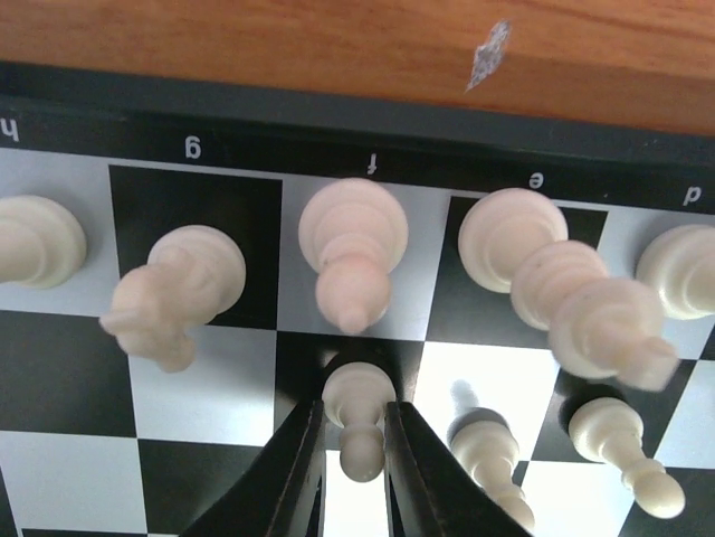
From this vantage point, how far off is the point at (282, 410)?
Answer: It's about 99 millimeters away.
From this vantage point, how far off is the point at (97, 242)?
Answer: It's about 84 millimeters away.
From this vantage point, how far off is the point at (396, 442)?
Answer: It's about 74 millimeters away.
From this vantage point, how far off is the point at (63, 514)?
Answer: It's about 110 millimeters away.
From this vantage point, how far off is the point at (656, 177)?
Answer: It's about 82 millimeters away.
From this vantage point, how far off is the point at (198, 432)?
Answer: It's about 101 millimeters away.
